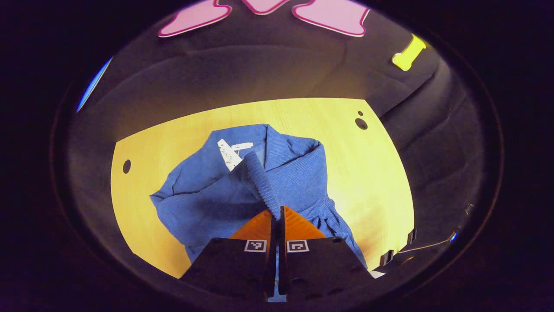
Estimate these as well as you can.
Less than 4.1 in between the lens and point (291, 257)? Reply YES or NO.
YES.
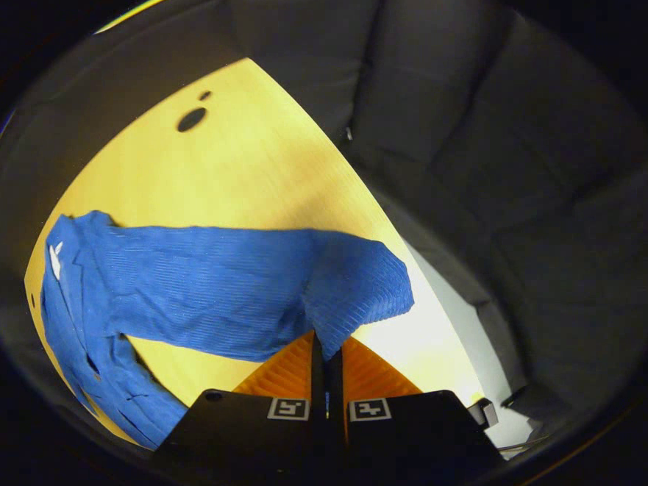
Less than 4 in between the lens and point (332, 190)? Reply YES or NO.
NO.
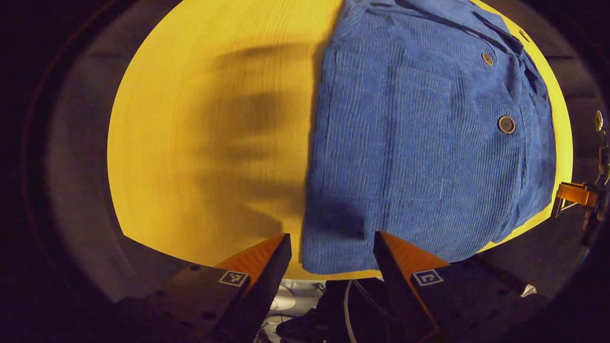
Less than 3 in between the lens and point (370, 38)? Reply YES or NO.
NO.
